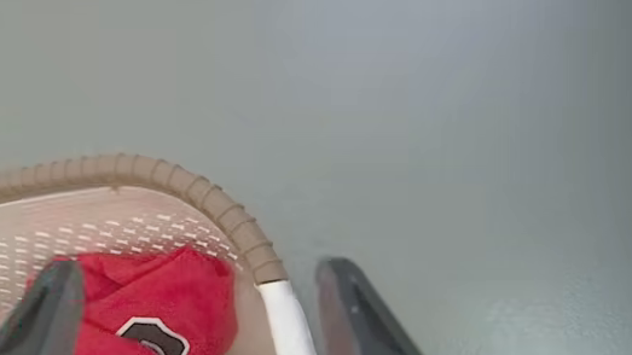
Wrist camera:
how far away is the point at 167,105 from the camera in this shot
Report lengths in centimeters. Tell me briefly.
=> The camera is separated from the point at 167,105 by 34.9 cm.
Not the pixel distance, the real one: how far is the point at 167,105 from the point at 302,217? Report lengths in centimeters. Tell me briefly.
=> Straight-line distance, the point at 167,105 to the point at 302,217: 10.8 cm.
Where along the depth axis is the point at 405,13, counting from the camera? Report lengths in centimeters. Tell me briefly.
=> The estimated depth of the point at 405,13 from the camera is 33.6 cm.
